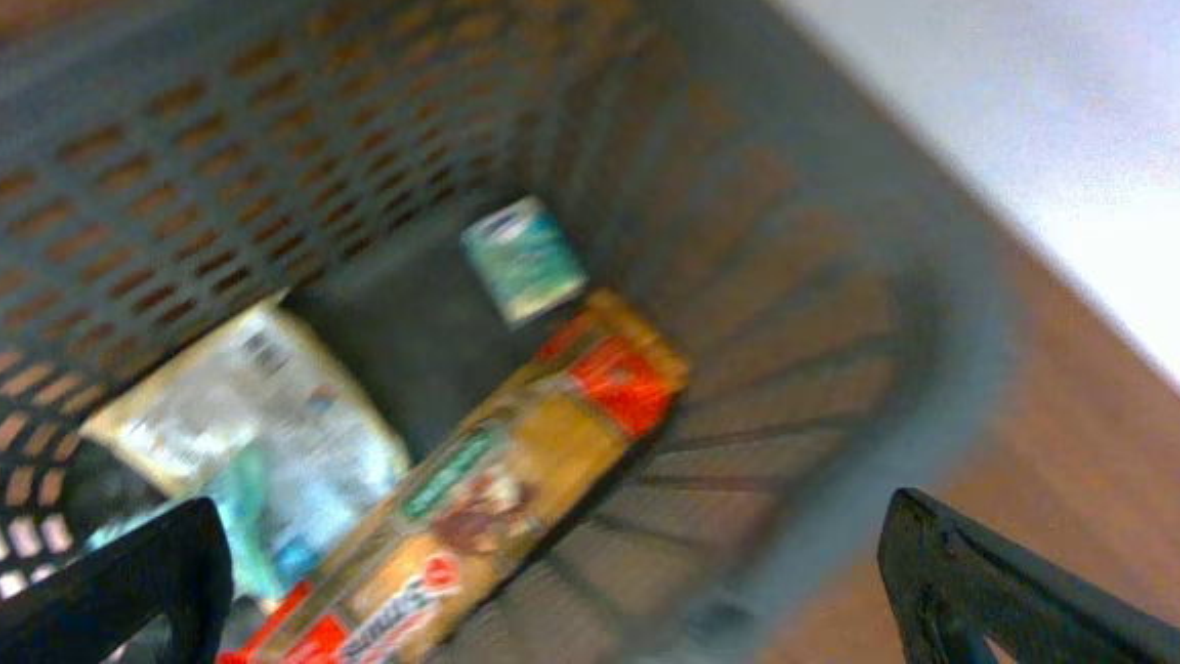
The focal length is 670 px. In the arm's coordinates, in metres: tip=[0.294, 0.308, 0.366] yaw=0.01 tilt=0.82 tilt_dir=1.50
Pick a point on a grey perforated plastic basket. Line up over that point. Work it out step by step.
Grey perforated plastic basket: at (359, 80)
Where the gripper would land: (512, 543)
Gap right in the picture ≈ -0.084 m
Gap up in the picture ≈ 0.211 m
Picture right, in the arm's axes = (cos(yaw), sin(yaw)) = (cos(0.01), sin(0.01)) = (1.000, 0.010)
Picture up, in the arm's axes = (-sin(yaw), cos(yaw)) = (-0.010, 1.000)
Move = gap right × picture right + gap up × picture up = -0.084 × (1.000, 0.010) + 0.211 × (-0.010, 1.000) = (-0.086, 0.210) m
New position = tip + move = (0.294, 0.308) + (-0.086, 0.210) = (0.208, 0.518) m
Length of the move = √((-0.086)² + 0.210²) = 0.227 m
Lined up before moving (within 0.02 m)? 0.227 ≥ 0.02, so no
